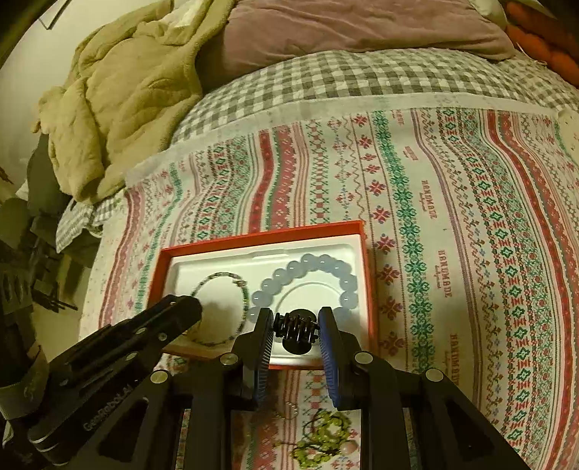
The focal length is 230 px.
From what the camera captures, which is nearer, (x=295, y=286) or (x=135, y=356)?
(x=135, y=356)

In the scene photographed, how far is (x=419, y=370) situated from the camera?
12.9cm

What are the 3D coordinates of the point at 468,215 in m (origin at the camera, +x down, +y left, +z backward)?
(-0.022, -0.160, -0.166)

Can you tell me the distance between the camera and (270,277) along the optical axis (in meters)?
0.17

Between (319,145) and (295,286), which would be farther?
(319,145)

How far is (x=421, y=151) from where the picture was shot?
223 millimetres

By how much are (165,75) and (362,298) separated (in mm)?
570

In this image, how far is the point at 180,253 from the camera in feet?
0.65

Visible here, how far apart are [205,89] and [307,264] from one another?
0.54 m

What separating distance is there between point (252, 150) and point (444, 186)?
23.6cm

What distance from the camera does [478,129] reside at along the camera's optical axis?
20.5cm

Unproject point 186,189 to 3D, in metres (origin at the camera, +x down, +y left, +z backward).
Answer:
(-0.074, 0.160, -0.338)

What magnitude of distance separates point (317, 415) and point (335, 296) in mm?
95

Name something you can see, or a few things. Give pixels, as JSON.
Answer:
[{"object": "thin gold chain", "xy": [288, 411]}, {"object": "thin beaded bracelet", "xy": [219, 278]}, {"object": "pale blue bead bracelet", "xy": [307, 263]}, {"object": "green bead string", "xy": [318, 440]}, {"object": "black coiled hair tie", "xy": [295, 326]}]

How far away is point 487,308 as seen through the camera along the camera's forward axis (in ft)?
0.42

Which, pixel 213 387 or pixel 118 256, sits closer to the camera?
pixel 213 387

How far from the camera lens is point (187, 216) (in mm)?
282

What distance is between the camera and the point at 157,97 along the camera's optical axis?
0.41 metres
